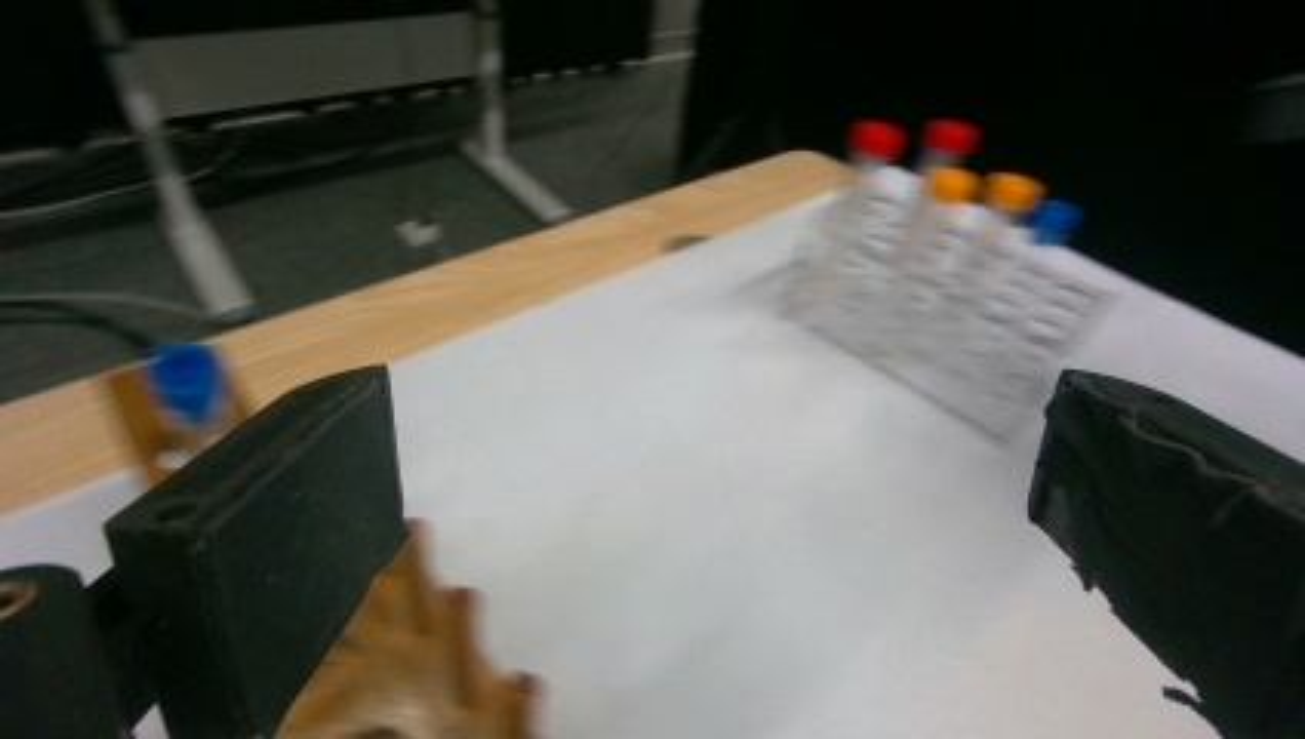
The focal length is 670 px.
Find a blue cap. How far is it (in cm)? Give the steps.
Pixel: (183, 367)
Edges: (149, 367), (219, 391)
Size in pixels = √((219 − 149)² + (391 − 367)²) = 74 px
Physical size ≈ 1.9 cm
Depth = focal length × physical size ÷ size in pixels = 670 × 1.9 ÷ 74 = 17.2 cm
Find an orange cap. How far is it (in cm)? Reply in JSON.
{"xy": [1017, 192], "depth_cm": 33.5}
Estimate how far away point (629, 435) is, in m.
0.343
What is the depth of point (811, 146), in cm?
152.4
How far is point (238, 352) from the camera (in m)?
0.380
